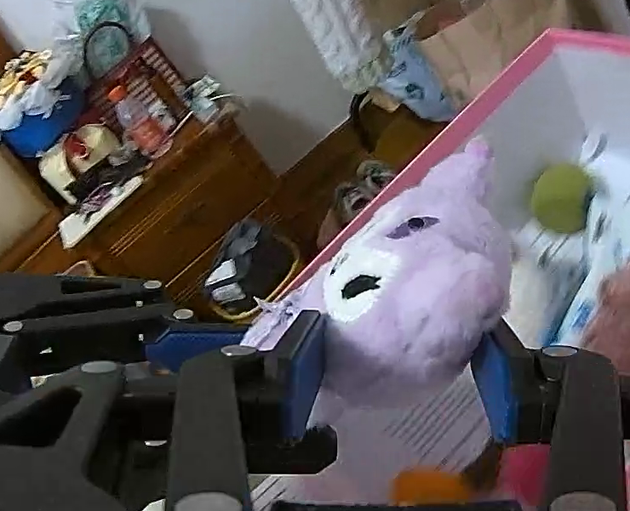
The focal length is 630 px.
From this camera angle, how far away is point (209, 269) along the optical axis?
1.386 meters

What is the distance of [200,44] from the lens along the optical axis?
1.557 m

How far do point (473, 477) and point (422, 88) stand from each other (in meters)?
1.194

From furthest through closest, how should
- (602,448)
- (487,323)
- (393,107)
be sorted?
(393,107), (487,323), (602,448)

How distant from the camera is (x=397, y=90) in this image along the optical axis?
145.4cm

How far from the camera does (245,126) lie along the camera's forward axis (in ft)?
5.594

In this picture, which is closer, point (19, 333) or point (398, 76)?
point (19, 333)

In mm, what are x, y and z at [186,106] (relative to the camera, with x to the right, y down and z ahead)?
(-293, -326, 1380)

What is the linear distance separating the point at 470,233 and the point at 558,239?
281 millimetres

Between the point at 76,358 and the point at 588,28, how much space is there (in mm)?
1358

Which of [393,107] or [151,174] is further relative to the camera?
[393,107]

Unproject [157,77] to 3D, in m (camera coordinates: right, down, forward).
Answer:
(-0.365, -0.393, 1.374)

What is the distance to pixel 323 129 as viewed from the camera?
1798 mm

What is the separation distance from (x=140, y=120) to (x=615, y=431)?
4.378ft

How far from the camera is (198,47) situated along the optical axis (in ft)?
5.109

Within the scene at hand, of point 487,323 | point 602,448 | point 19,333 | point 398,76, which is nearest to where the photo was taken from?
point 602,448

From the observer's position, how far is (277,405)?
0.101m

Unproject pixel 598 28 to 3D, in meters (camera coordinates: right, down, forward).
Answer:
(0.637, -0.508, 1.269)

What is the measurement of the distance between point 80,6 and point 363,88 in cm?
70.5

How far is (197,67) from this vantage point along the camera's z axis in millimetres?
1580

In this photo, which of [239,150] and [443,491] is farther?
[239,150]

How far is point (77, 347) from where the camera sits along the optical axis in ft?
0.711

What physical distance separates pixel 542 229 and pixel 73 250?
1.103 m
